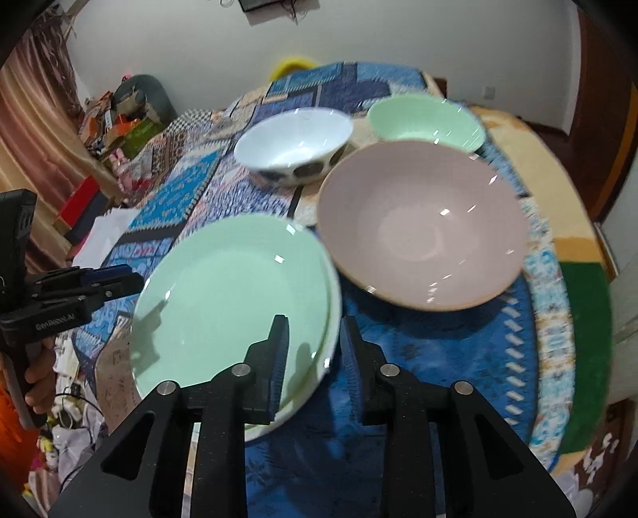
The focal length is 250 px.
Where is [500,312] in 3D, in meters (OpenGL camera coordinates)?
(0.135, -0.034, -0.137)

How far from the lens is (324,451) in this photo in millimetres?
117

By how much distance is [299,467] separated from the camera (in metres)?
0.11

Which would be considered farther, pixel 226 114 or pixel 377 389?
pixel 226 114

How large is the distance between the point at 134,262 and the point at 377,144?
0.35m

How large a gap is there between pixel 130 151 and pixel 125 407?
1627mm

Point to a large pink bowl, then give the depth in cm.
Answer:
(422,222), 20.2 cm

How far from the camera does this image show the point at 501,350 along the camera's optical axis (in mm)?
124

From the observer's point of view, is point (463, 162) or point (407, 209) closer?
point (463, 162)

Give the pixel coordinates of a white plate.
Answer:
(335, 317)

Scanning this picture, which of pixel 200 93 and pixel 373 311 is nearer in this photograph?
pixel 373 311

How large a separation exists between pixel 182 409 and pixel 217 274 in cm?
16.4

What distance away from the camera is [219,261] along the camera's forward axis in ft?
0.72

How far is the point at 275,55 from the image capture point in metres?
1.07

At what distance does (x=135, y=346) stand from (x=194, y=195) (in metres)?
0.25

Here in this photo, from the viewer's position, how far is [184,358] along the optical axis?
0.17 metres

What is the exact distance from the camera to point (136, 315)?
0.630ft

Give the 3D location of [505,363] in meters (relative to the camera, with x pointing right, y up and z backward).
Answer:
(0.130, -0.066, -0.118)

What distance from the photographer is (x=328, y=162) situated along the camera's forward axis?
0.24 metres
